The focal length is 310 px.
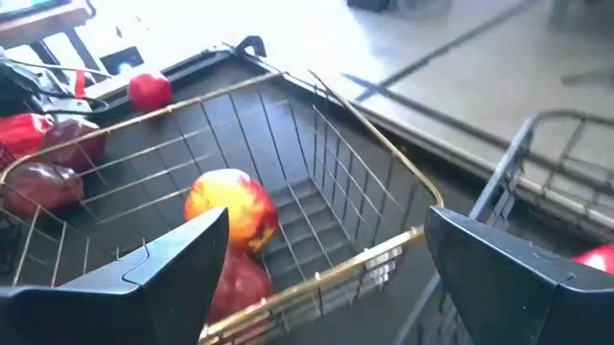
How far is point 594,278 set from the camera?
0.060 metres

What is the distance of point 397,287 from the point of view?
0.917 ft

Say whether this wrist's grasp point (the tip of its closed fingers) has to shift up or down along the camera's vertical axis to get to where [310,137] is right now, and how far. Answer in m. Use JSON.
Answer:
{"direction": "up", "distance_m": 0.072}

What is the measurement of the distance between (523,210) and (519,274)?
304mm

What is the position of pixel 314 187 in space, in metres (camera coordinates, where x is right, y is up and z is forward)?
(0.009, -0.017, 0.391)

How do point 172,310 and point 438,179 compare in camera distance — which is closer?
point 172,310

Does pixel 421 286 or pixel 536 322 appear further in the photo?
pixel 421 286

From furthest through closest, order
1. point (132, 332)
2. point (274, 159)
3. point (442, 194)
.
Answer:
point (274, 159) → point (442, 194) → point (132, 332)

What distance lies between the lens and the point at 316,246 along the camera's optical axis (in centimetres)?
32.8

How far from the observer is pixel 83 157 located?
17.59 inches

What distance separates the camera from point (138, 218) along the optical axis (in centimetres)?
38.2

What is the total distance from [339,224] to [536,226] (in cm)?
19.4

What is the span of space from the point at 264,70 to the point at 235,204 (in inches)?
15.99

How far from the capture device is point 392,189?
0.369m

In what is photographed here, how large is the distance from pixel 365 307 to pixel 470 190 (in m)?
0.181

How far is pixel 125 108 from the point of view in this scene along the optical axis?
557 millimetres

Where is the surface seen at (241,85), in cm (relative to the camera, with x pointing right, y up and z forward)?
(-7.2, 9.5, 33.8)

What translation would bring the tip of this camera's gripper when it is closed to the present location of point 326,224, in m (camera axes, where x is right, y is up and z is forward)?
(0.011, -0.039, 0.239)

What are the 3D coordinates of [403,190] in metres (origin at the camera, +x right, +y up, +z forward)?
(0.113, -0.020, 0.367)

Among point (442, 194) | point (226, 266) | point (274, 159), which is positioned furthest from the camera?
point (274, 159)

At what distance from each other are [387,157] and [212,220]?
1.125 feet

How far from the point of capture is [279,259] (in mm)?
323

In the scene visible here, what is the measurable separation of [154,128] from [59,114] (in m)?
0.149

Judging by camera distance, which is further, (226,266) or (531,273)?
(226,266)

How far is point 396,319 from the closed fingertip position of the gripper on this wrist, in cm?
19.3

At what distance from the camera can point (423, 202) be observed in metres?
0.351

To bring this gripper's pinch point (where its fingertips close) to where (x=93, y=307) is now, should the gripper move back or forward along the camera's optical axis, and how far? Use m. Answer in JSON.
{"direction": "back", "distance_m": 0.063}
